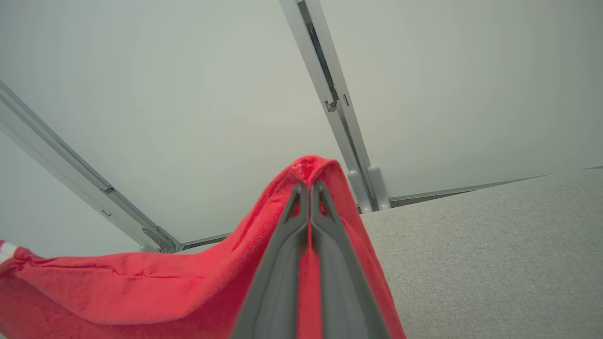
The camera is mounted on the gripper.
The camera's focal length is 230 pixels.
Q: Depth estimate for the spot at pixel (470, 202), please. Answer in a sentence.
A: The spot at pixel (470, 202) sits about 40.6 cm away.
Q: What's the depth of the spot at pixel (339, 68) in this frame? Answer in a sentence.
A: The spot at pixel (339, 68) sits about 62.0 cm away.
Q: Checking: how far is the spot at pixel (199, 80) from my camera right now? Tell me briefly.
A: 68.9 cm from the camera.
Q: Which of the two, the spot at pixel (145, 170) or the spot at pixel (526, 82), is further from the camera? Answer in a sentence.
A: The spot at pixel (145, 170) is further away.
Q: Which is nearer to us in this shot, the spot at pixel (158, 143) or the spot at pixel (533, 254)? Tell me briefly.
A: The spot at pixel (533, 254), it seems.
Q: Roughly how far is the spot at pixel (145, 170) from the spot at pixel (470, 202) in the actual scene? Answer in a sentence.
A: That's roughly 106.0 cm.
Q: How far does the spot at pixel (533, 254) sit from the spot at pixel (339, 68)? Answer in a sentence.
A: I get 54.4 cm.
